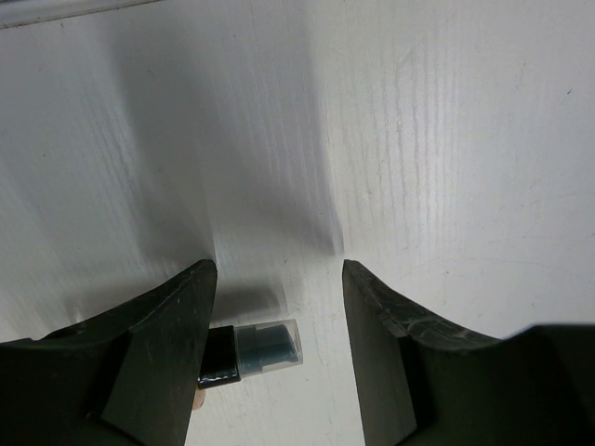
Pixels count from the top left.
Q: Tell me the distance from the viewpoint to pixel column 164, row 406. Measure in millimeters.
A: 93 millimeters
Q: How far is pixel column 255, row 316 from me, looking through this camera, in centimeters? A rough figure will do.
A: 17 centimeters
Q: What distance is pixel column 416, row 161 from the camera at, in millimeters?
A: 142 millimeters
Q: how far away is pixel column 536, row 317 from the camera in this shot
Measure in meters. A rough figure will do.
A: 0.20 meters
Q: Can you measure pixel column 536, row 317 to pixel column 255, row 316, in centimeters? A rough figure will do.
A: 16 centimeters
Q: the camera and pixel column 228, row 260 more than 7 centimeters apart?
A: Yes
